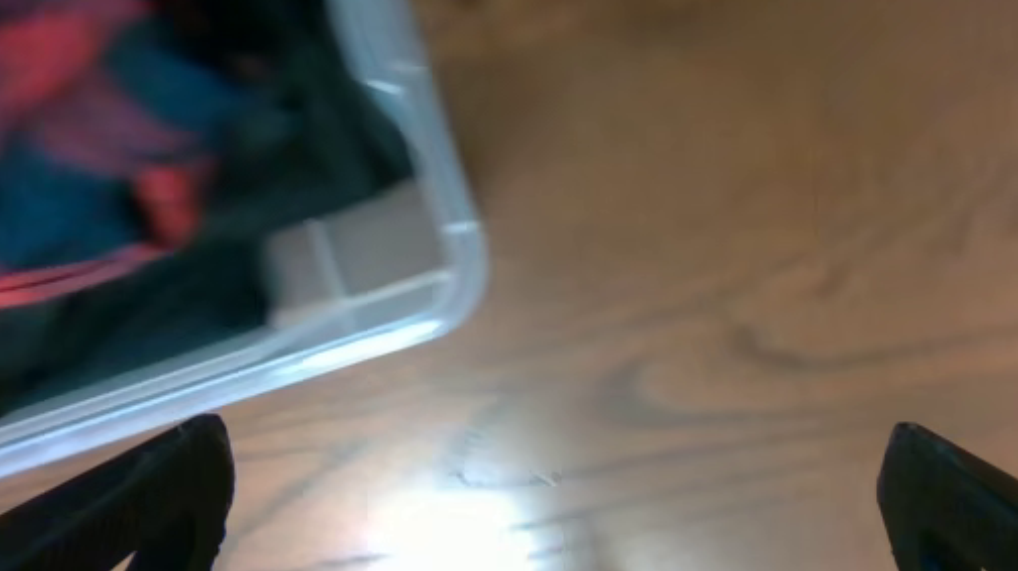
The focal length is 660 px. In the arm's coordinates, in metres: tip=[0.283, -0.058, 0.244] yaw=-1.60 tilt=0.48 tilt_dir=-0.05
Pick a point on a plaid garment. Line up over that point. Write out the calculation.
Plaid garment: at (69, 116)
Going straight down, the gripper lands at: (550, 321)
Error right in the picture ≈ -0.150 m
Error up in the picture ≈ 0.074 m
Picture right, in the arm's axes = (cos(yaw), sin(yaw)) = (cos(-1.60), sin(-1.60)) = (-0.029, -1.000)
Picture up, in the arm's axes = (-sin(yaw), cos(yaw)) = (1.000, -0.029)
Move = error right × picture right + error up × picture up = -0.150 × (-0.029, -1.000) + 0.074 × (1.000, -0.029) = (0.078, 0.148) m
New position = tip + move = (0.283, -0.058) + (0.078, 0.148) = (0.361, 0.090) m
Length of the move = √(0.078² + 0.148²) = 0.167 m
Lined up to begin with (within 0.02 m)? 0.167 ≥ 0.02, so no
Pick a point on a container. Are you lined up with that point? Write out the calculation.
Container: at (380, 265)
Going straight down, the gripper lands at: (550, 321)
Error right in the picture ≈ -0.092 m
Error up in the picture ≈ 0.028 m
Picture right, in the arm's axes = (cos(yaw), sin(yaw)) = (cos(-1.60), sin(-1.60)) = (-0.029, -1.000)
Picture up, in the arm's axes = (-sin(yaw), cos(yaw)) = (1.000, -0.029)
Move = error right × picture right + error up × picture up = -0.092 × (-0.029, -1.000) + 0.028 × (1.000, -0.029) = (0.031, 0.091) m
New position = tip + move = (0.283, -0.058) + (0.031, 0.091) = (0.314, 0.033) m
Length of the move = √(0.031² + 0.091²) = 0.096 m
Lined up (within 0.02 m)? 0.096 ≥ 0.02, so no
